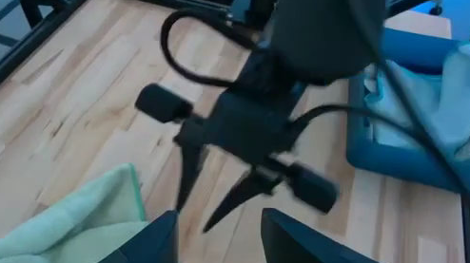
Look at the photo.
For alignment with the towel seen at x=57, y=245, would you move the gripper left or right?
=> left
Would the gripper still be short of the towel seen at x=57, y=245 after advancing 50 centimeters in the direction it points? (yes/no)
=> No
Work out whether, in its camera frame, the gripper shifts up or down to point straight at the towel seen at x=57, y=245.
=> down
